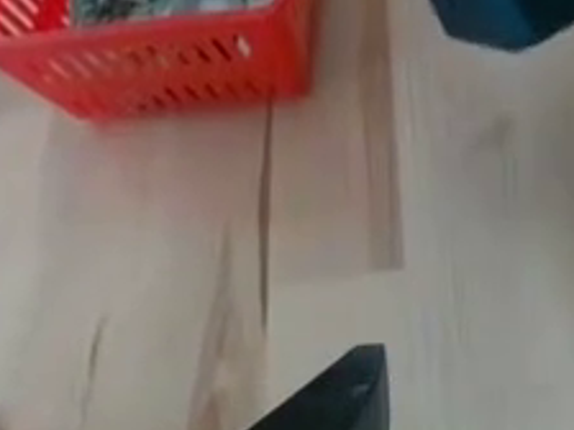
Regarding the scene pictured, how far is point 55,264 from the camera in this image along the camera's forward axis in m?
0.295

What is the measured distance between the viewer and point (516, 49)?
188 mm

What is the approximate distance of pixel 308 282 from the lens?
259 millimetres

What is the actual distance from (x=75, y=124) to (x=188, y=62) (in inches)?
2.79

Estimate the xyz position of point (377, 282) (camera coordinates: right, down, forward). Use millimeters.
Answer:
(28, 21, 251)

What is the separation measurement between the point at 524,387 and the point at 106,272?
0.467 ft

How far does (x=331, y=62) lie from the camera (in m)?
0.303

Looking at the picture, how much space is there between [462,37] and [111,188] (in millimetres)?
149

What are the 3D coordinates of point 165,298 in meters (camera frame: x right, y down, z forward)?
(-0.037, 0.027, 0.274)

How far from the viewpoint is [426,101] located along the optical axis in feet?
0.920

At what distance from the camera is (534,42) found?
0.606 ft

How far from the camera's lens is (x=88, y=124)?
0.324 metres

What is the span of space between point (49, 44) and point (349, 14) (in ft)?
0.347

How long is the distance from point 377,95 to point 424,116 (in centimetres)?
1.9

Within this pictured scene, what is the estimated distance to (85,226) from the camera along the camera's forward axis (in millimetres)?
300

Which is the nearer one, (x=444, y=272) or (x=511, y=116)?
(x=444, y=272)

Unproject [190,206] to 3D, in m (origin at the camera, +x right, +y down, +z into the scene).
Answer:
(-0.031, -0.003, 0.290)

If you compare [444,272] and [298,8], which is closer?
[444,272]

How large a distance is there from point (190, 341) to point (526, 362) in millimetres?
103

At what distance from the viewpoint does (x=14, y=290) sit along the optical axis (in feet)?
0.968
